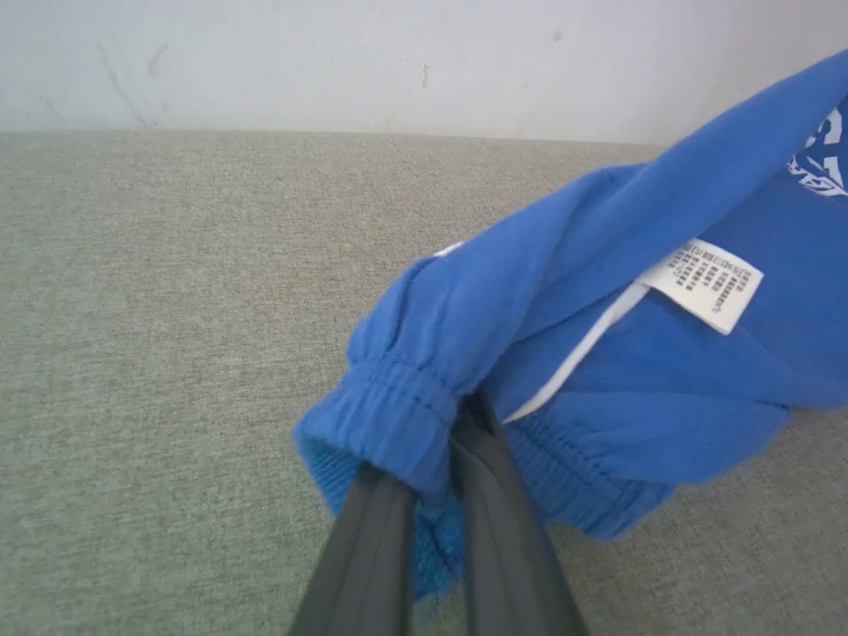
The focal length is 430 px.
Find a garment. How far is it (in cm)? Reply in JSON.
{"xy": [679, 394], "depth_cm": 11.2}
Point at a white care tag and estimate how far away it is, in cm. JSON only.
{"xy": [703, 276], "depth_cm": 11.9}
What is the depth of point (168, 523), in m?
0.121
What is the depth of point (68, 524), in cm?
11.7
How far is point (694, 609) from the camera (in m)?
0.129
